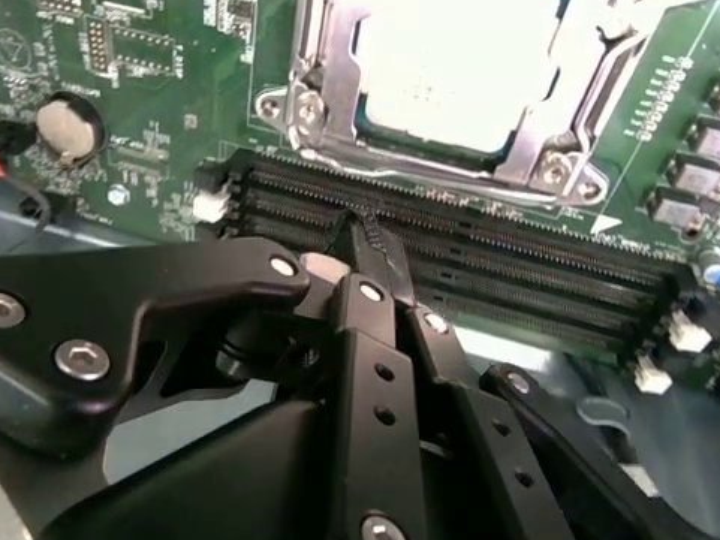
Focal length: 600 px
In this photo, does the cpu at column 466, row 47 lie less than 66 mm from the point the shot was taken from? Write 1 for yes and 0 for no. 0
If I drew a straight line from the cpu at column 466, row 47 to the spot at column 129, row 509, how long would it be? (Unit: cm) 12.9 cm
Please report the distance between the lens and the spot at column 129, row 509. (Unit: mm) 61 mm
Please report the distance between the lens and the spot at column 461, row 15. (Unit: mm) 144 mm
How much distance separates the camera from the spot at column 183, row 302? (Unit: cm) 9.2 cm
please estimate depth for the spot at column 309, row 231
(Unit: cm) 19.7 cm
